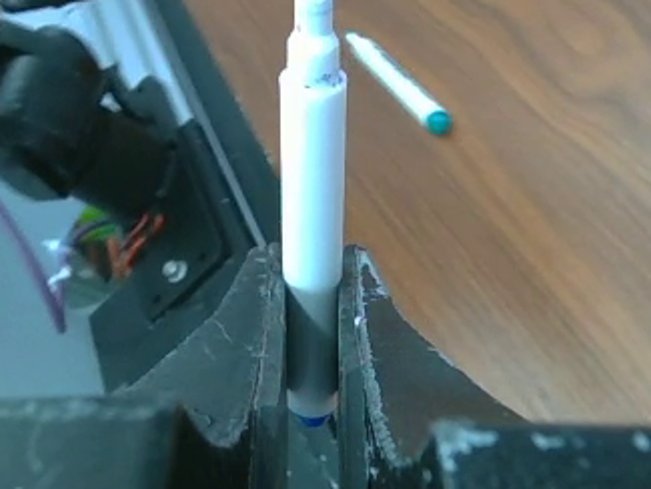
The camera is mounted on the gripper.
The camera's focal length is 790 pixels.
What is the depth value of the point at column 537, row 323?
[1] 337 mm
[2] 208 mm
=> [1] 337 mm
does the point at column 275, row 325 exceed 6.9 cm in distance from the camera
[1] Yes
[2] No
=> [1] Yes
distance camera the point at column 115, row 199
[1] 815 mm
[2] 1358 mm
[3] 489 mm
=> [3] 489 mm
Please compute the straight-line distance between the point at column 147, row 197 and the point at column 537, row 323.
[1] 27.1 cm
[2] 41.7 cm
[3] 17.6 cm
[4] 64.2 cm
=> [1] 27.1 cm
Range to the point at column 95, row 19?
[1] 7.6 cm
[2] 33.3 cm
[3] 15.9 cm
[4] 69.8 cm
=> [4] 69.8 cm
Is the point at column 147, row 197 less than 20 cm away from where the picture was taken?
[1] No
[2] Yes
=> [1] No
